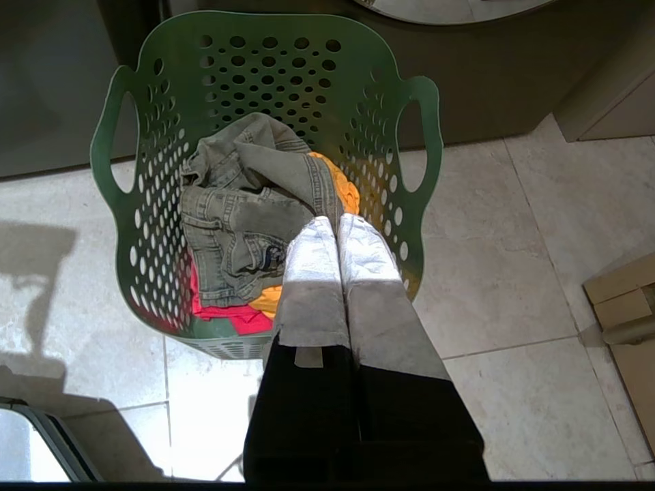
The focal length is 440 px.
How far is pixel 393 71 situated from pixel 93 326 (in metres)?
0.542

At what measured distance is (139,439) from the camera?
58.8cm

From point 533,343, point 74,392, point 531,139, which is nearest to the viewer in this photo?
point 74,392

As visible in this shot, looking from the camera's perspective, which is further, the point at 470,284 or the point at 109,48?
the point at 470,284

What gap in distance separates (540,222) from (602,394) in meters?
0.300

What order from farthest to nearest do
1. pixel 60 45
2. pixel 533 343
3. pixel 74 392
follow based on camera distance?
pixel 533 343 > pixel 74 392 > pixel 60 45

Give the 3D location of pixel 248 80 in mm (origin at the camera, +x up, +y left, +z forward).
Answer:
(218, 105, 579)

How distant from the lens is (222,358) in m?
0.623

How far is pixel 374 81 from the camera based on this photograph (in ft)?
1.803

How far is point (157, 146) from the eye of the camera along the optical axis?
507 millimetres

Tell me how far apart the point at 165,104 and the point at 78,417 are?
0.436m

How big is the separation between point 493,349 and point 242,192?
0.466 metres

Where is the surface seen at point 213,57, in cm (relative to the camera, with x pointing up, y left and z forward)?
(23.3, 14.1, 53.8)

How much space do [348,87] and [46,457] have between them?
0.525 metres

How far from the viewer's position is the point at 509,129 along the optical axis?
2.779 feet

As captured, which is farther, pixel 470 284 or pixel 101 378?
pixel 470 284

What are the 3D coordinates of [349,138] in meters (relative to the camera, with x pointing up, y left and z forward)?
(0.157, -0.032, 0.652)

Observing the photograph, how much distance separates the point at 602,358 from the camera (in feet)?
2.446

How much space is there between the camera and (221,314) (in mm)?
637

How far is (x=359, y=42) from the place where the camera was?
53.2cm

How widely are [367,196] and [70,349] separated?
18.74 inches

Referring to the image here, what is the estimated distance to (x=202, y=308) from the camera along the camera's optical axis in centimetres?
63.2

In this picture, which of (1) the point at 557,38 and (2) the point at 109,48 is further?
(1) the point at 557,38
